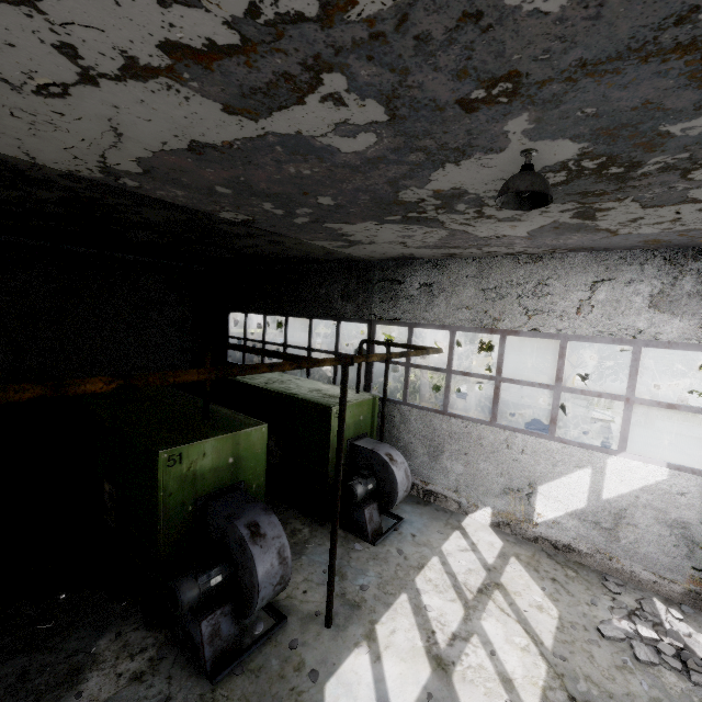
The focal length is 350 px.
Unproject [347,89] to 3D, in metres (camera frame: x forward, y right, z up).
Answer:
(2.67, -0.03, 1.99)

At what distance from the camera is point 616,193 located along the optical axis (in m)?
4.32

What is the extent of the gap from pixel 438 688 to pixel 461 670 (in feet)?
1.63

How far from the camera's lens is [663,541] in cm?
705

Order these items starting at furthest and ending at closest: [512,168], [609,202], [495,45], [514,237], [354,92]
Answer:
[514,237] → [609,202] → [512,168] → [354,92] → [495,45]

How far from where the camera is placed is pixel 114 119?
132 inches

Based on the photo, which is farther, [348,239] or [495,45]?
[348,239]

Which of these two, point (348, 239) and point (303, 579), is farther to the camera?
point (348, 239)

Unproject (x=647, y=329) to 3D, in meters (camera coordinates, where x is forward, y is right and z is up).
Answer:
(7.06, 5.97, 0.43)

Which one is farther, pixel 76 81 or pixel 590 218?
pixel 590 218

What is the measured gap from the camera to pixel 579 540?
7.92m

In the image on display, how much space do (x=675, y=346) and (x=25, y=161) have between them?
11.1 m

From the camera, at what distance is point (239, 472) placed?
642 centimetres

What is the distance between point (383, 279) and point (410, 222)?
4579 millimetres

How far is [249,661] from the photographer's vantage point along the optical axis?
520 centimetres

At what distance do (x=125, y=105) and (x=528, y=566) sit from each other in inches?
399

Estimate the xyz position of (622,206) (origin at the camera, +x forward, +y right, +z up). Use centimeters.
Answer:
(476, 368, 196)

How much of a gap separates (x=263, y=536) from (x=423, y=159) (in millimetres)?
5593

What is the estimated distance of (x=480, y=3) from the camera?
74.0 inches

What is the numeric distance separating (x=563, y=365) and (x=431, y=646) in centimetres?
614

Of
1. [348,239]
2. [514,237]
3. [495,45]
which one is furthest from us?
[348,239]

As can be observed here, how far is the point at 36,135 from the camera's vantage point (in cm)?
380

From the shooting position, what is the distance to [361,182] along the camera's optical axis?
4523mm
